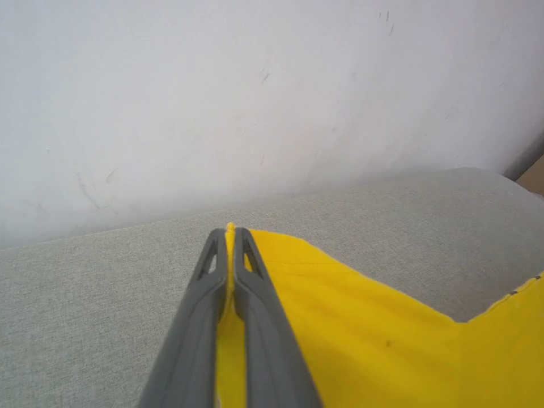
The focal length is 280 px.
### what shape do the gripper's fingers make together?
they narrow upward to a point, kind of like an upside-down v.

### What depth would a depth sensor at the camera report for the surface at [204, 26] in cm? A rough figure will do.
That's 27 centimeters.

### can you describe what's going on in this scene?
a grey gripper is at a piece of yellow material that looks like fabric, with its fingertips around the edge of it. behind it is a plain grey surface, and a whitish wall with a few scuff marks fills the top of the view.

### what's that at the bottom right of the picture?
it's a piece of bright yellow material that looks like cloth.

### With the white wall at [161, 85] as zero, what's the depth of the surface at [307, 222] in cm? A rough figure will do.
It's 6 centimeters farther away.

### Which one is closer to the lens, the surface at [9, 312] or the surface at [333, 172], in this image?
The nearer one is the surface at [9, 312].

